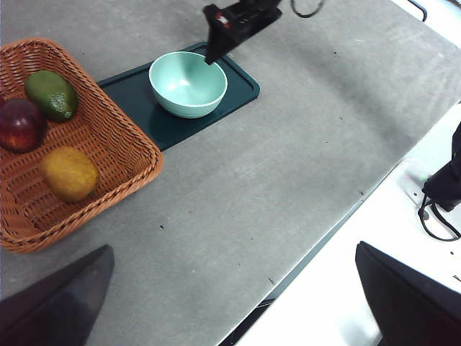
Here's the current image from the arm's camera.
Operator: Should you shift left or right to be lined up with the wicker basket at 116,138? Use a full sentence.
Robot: To line up with the wicker basket at 116,138, the gripper must shift left.
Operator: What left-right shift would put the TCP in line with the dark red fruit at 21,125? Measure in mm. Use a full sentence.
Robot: I need to move sideways to line up with the dark red fruit at 21,125, and the move is 261 millimetres to the left.
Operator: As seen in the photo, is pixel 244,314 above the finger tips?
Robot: No.
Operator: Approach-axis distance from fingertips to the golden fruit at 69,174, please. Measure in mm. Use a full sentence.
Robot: The forward distance from the fingertips along the tool axis to the golden fruit at 69,174 is 256 millimetres.
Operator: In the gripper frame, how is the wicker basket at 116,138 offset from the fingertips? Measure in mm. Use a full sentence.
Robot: In the gripper's frame, the offset from the fingertips to the wicker basket at 116,138 is 164 millimetres to the left, 40 millimetres down and 330 millimetres forward.
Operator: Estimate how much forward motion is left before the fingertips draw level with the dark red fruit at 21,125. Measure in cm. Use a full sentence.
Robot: The approach-axis offset between the TCP and the dark red fruit at 21,125 is 28.9 centimetres.
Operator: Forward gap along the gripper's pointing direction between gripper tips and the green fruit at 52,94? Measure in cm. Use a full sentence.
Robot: Along the gripper's pointing direction, the green fruit at 52,94 lies ahead of the fingertips by 33.8 centimetres.
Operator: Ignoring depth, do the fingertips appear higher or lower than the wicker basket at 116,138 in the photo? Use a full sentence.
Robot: The fingertips are lower in the photo.
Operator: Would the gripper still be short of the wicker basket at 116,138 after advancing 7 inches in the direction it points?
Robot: yes
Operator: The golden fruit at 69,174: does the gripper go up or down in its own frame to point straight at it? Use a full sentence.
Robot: To aim directly at the golden fruit at 69,174, the end effector must shift, in its own frame, down.
